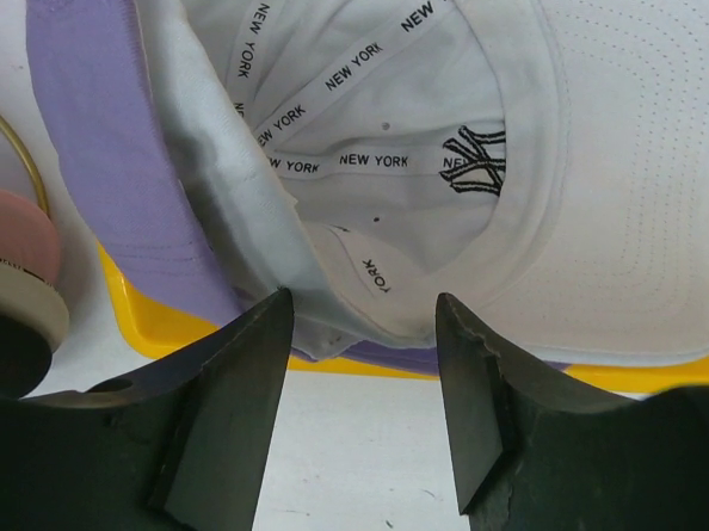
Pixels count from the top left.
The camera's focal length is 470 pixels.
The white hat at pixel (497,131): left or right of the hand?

Right

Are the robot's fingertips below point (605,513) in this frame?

No

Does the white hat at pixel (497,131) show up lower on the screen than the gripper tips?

No

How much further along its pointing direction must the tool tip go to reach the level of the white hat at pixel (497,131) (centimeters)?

About 9.1 cm

